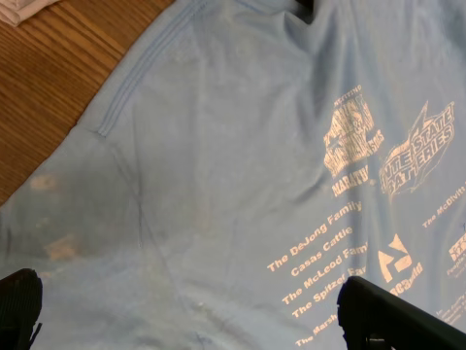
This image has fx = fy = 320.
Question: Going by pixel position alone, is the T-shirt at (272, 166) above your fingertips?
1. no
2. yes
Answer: 2. yes

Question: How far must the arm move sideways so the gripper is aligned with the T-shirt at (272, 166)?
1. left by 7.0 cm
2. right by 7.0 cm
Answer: 2. right by 7.0 cm

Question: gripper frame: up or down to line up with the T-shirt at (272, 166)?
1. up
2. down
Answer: 2. down

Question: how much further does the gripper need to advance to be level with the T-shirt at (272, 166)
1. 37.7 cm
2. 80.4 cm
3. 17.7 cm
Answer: 3. 17.7 cm

